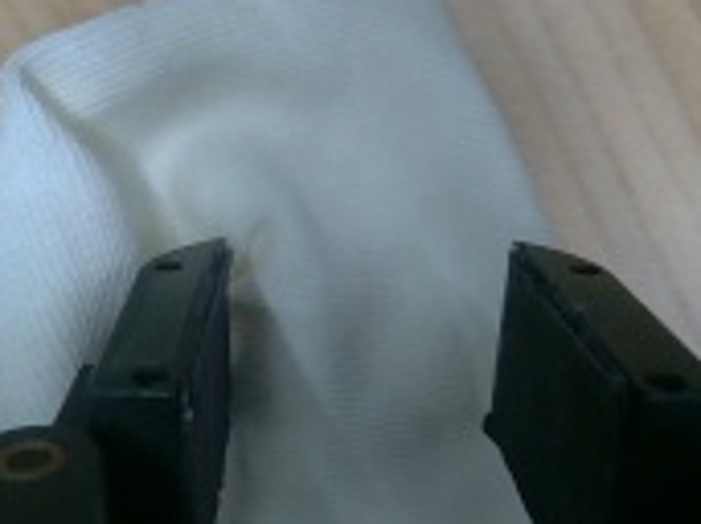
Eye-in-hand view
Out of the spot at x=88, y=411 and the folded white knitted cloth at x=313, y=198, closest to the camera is the spot at x=88, y=411.
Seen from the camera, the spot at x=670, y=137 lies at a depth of 0.15 m.
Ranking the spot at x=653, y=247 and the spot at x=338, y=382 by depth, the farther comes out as the spot at x=653, y=247.
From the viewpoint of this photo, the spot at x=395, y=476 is 0.11 m away.
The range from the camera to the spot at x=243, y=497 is 0.11 m.
